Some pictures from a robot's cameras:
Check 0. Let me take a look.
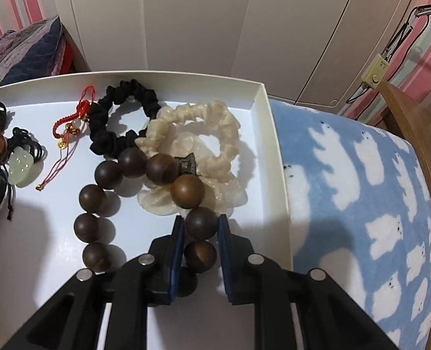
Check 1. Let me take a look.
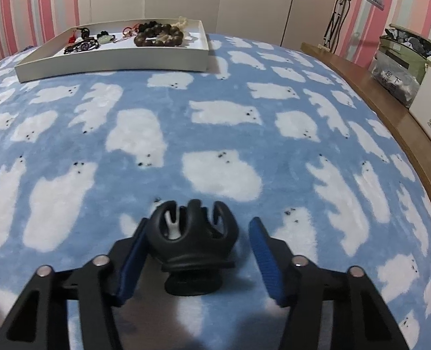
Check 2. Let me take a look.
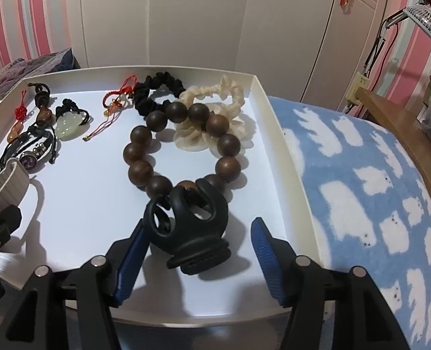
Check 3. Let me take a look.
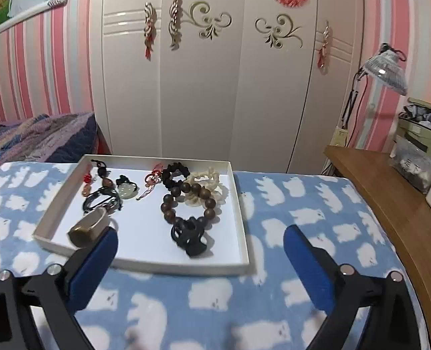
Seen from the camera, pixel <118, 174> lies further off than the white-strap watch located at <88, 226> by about 153 mm.
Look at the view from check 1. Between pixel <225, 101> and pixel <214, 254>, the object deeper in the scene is pixel <225, 101>.
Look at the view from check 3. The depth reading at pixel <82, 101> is 1472 mm.
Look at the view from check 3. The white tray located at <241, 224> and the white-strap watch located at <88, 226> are 233 mm apart.
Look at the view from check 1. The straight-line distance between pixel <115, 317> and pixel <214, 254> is 69 mm.
